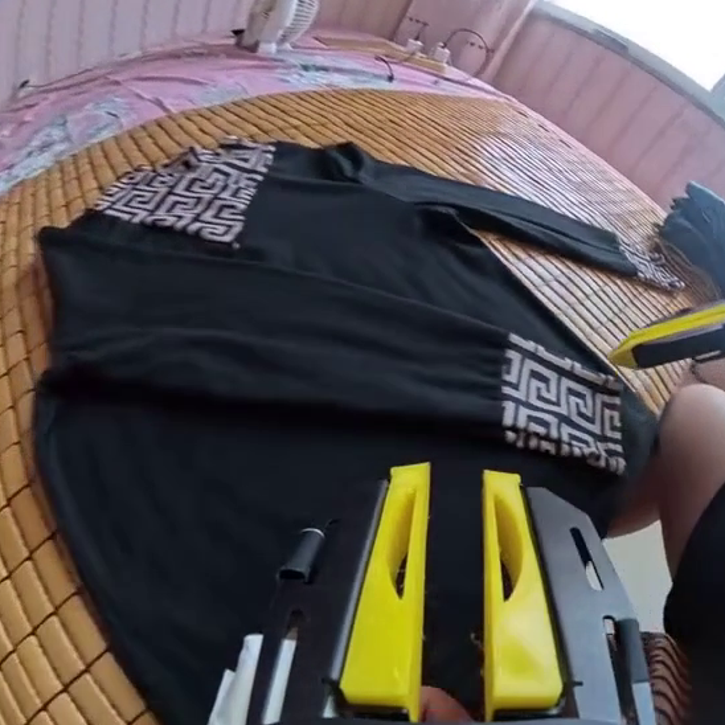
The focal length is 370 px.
Q1. Please report the distance between the lens and pixel (229,188).
[A] 41.1cm [B] 20.5cm [C] 10.2cm [D] 82.4cm
A1. [A]

Q2. I'd like the distance from the camera to pixel (179,707).
[A] 14.1cm [B] 26.1cm
A2. [A]

Q3. How far is pixel (293,211) from where the picture was taken?
[A] 83.9cm [B] 39.7cm
A3. [B]

Q4. Please report how much more distance separates the camera from pixel (424,159) than from pixel (598,404).
[A] 52.9cm [B] 26.5cm
A4. [B]

Q5. How far is pixel (598,404) from pixel (229,188)?
[A] 18.6cm [B] 45.2cm [C] 29.0cm
A5. [B]

Q6. Depth estimate for pixel (650,172), please.
[A] 58.1cm [B] 110.8cm
A6. [B]

Q7. how far between pixel (424,159) and pixel (179,707)
[A] 280.6cm [B] 138.5cm [C] 33.7cm [D] 68.3cm
A7. [D]

